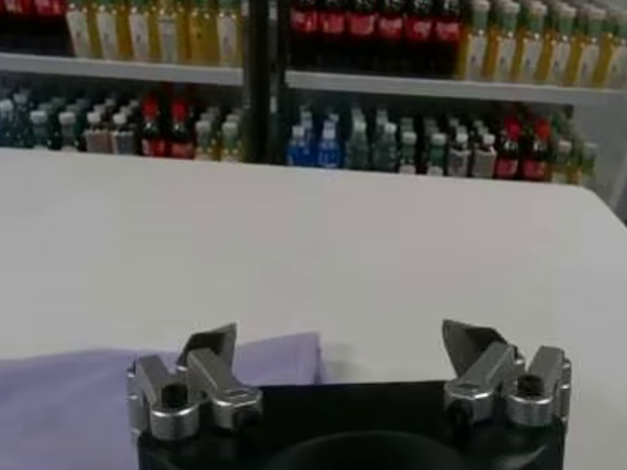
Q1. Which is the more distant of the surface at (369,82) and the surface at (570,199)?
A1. The farther one is the surface at (369,82).

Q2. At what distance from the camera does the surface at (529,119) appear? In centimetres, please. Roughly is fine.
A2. The surface at (529,119) sits about 152 centimetres away.

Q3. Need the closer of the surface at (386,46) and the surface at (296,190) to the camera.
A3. Closer: the surface at (296,190)

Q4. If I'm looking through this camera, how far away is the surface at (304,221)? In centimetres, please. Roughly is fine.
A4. 55 centimetres or so.

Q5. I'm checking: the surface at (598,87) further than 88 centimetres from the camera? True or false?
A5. true

